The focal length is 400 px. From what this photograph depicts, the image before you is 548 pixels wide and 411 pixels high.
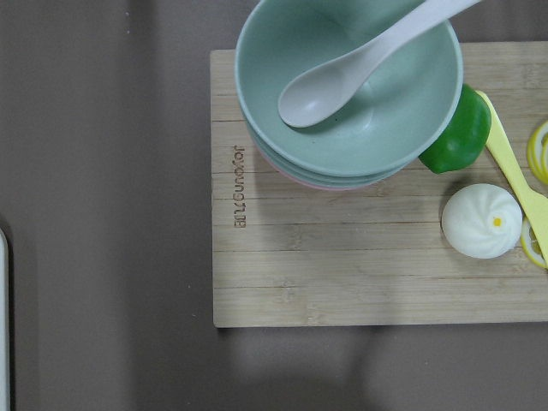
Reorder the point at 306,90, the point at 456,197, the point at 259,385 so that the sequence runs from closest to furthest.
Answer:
the point at 306,90, the point at 456,197, the point at 259,385

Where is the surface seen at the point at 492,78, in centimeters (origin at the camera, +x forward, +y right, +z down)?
(34.1, 18.8, -10.9)

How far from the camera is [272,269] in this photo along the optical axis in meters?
0.34

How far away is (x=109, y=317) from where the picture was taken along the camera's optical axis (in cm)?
34.6

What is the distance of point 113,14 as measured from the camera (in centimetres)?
35.8

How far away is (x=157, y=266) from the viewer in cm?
34.6

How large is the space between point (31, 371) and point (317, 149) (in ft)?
1.03

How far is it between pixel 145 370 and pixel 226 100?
244mm

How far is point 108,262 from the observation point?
0.35 metres

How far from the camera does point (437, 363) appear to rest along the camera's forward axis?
336 millimetres

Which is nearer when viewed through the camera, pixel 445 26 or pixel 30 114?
pixel 445 26

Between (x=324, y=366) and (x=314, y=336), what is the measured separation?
27 millimetres

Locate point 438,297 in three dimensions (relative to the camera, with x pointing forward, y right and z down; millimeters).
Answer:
(334, 138, 79)

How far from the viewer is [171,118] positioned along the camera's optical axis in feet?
1.15

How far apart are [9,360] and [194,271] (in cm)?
18.1

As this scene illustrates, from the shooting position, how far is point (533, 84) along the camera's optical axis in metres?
0.34

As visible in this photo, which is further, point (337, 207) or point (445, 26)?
point (337, 207)

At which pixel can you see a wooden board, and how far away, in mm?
[342,275], 336 mm
